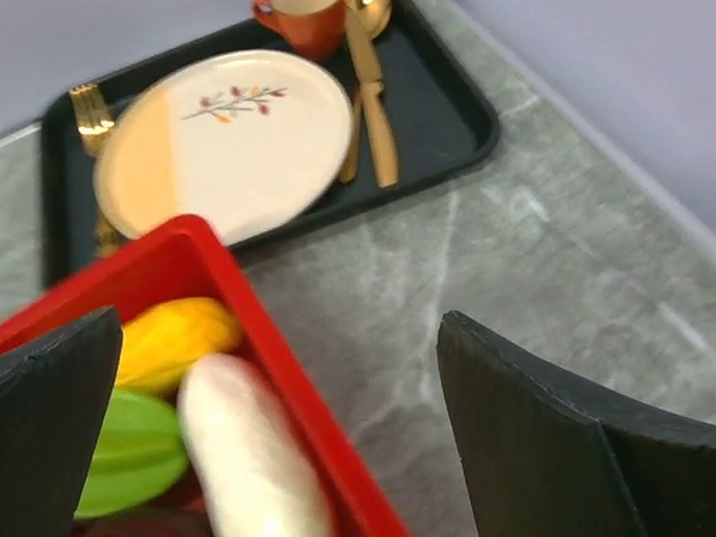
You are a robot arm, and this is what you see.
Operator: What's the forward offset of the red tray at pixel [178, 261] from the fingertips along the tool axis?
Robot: Estimated 12.3 centimetres.
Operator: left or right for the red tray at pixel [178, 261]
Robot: Pretty sure it's left.
